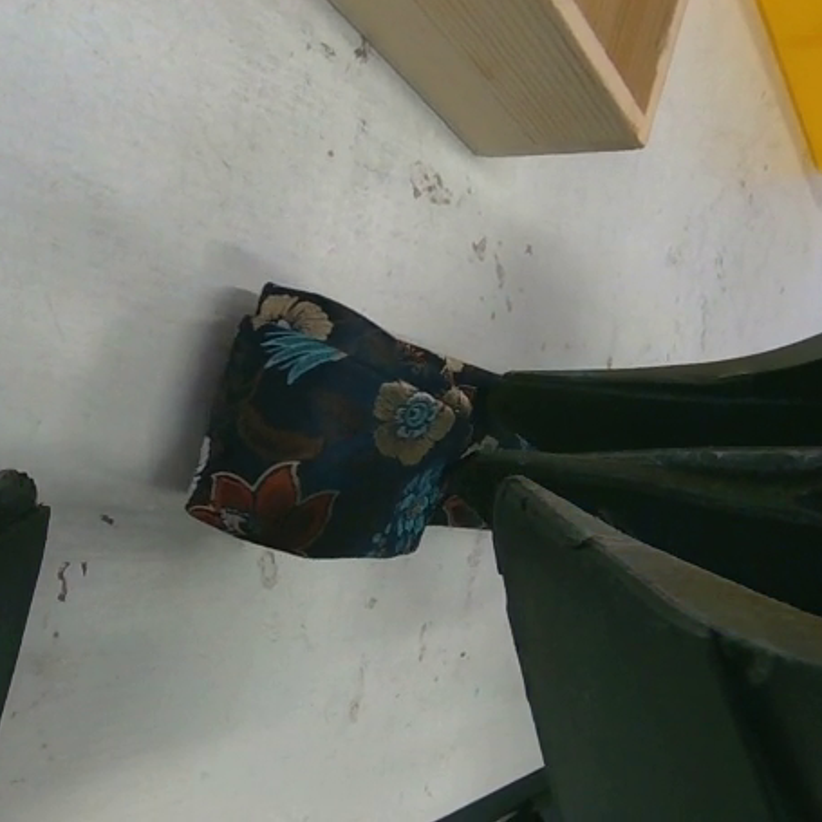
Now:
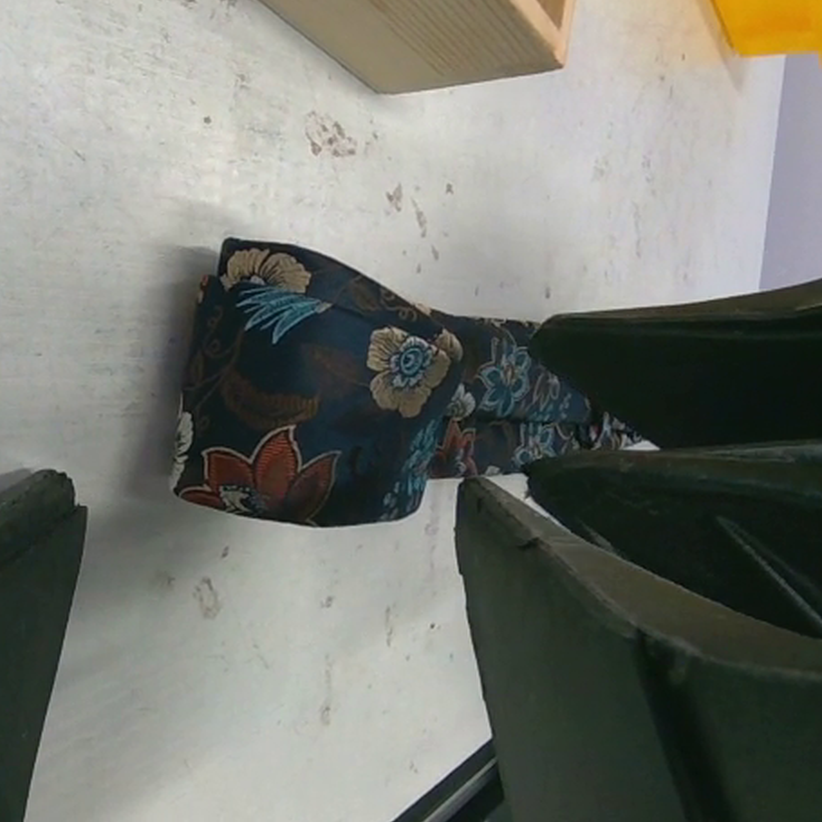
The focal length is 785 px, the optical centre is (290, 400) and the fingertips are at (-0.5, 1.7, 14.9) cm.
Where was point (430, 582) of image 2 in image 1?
[465, 611]
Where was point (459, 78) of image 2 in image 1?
[550, 148]
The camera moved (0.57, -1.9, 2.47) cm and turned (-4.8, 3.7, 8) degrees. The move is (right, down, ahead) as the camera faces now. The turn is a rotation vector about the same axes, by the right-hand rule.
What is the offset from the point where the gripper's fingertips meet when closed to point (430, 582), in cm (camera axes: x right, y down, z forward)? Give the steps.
In image 1: (465, 611)
Lens distortion: small
Corrected for the turn = (465, 611) rotated by (4.8, -3.7, -8) degrees = (432, 518)
Shift in y = 518 − 582 = -64 px
Pixels from centre = 518 − 400 = 118 px
Depth = (focal length × move down − pixels from centre × move ahead) ÷ shift = (785 × (-1.9) − 118 × 2.47) ÷ (-64) = (-1491.5 − 291.46) ÷ (-64) = -1782.96 ÷ (-64) = 27.9 cm
Right of the camera = (x − centre x) × depth ÷ focal length = (430 − 290) × 27.9 ÷ 785 = 5.0 cm
Down from the camera = (y − centre y) × depth ÷ focal length = (582 − 400) × 27.9 ÷ 785 = 6.5 cm
From the fingertips = (right, down, depth) − fingertips = (5.0, 6.5, 27.9) − (-0.5, 1.7, 14.9) = (5.5, 4.8, 13.0) cm
Between the fingers? no
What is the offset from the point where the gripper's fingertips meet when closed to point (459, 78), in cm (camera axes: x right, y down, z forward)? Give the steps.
In image 1: (550, 148)
Lens distortion: small
Corrected for the turn = (550, 148) rotated by (4.8, -3.7, -8) degrees = (460, 48)
Shift in y = 48 − 78 = -30 px
Pixels from centre = 48 − 400 = -352 px
Depth = (focal length × move down − pixels from centre × move ahead) ÷ shift = (785 × (-1.9) − (-352) × 2.47) ÷ (-30) = (-1491.5 − (-869.44)) ÷ (-30) = -622.06 ÷ (-30) = 20.7 cm
Right of the camera = (x − centre x) × depth ÷ focal length = (459 − 290) × 20.7 ÷ 785 = 4.5 cm
Down from the camera = (y − centre y) × depth ÷ focal length = (78 − 400) × 20.7 ÷ 785 = -8.5 cm
From the fingertips = (right, down, depth) − fingertips = (4.5, -8.5, 20.7) − (-0.5, 1.7, 14.9) = (5.0, -10.2, 5.8) cm
Between the fingers? no
